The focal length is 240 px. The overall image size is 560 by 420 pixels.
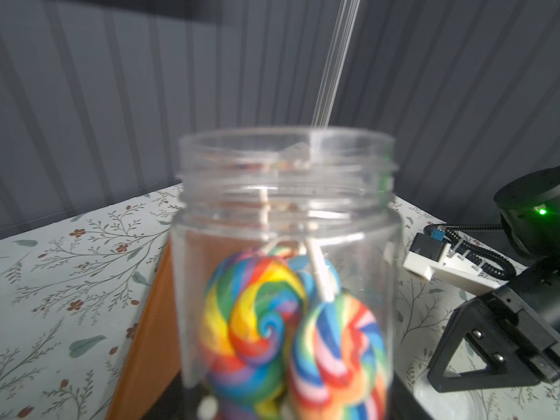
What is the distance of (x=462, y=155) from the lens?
21.20 inches

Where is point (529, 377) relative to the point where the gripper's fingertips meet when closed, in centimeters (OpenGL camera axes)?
(20.0, -7.6, -9.1)

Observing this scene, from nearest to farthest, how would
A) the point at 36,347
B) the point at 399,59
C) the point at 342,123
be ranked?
the point at 36,347
the point at 399,59
the point at 342,123

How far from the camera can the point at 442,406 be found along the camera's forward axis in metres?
0.27

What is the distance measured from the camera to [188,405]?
63 mm

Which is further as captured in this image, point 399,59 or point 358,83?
point 358,83

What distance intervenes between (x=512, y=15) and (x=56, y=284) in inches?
32.94

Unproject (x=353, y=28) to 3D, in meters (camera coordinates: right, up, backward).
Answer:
(0.194, 0.446, -0.613)

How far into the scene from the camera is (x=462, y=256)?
0.848 ft

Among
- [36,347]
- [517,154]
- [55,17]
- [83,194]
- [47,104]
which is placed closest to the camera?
[36,347]

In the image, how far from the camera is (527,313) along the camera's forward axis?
0.613ft

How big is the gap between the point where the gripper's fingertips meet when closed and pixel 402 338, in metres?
0.30

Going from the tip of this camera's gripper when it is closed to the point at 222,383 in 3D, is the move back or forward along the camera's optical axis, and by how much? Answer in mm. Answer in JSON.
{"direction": "back", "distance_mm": 55}

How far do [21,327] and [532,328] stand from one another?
1.608ft

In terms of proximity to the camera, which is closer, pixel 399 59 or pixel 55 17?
pixel 55 17

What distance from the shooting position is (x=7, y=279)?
0.30m

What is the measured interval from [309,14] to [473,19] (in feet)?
1.09

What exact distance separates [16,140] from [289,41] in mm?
511

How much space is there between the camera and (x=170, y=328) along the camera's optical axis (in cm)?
28.1

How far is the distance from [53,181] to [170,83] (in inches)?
8.97

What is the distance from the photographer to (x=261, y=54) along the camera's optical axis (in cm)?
50.4

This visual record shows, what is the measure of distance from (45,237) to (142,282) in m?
0.17

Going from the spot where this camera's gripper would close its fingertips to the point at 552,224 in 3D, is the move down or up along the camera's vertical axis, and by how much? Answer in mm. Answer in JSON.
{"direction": "up", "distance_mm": 39}

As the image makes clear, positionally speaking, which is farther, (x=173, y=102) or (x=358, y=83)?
(x=358, y=83)

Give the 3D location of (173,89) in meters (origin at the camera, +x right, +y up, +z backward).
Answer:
(-0.186, 0.198, -0.414)

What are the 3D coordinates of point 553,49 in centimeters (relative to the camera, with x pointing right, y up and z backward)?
(48.2, 26.5, -40.7)

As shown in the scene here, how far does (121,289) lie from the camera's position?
31.0 cm
